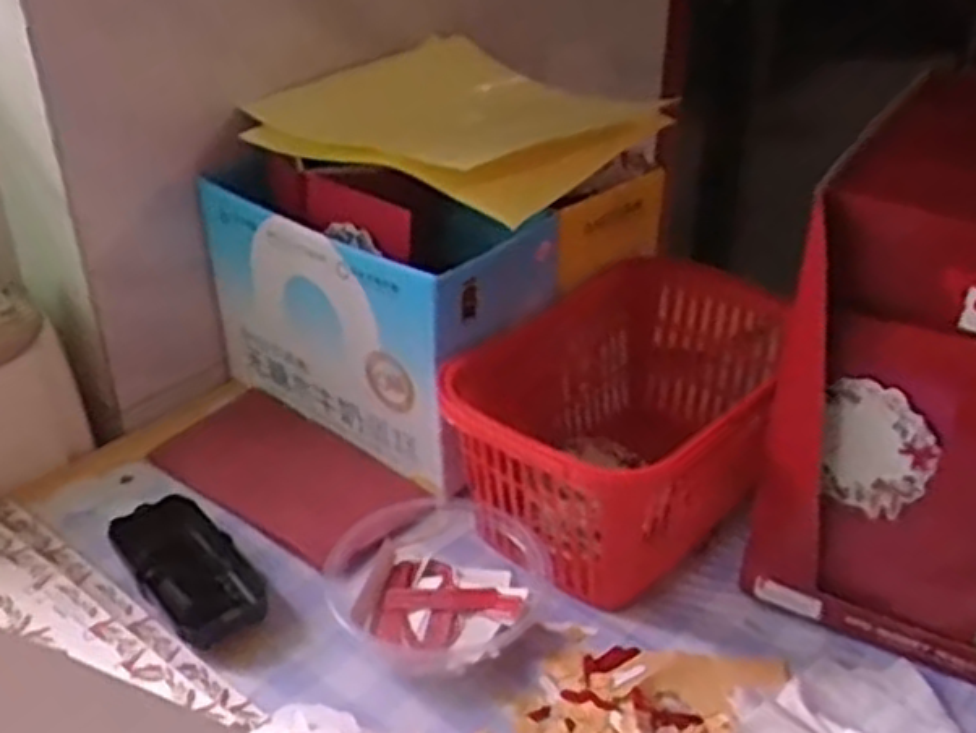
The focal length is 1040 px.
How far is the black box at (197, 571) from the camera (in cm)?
58.4
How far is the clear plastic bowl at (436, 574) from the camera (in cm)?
56.9
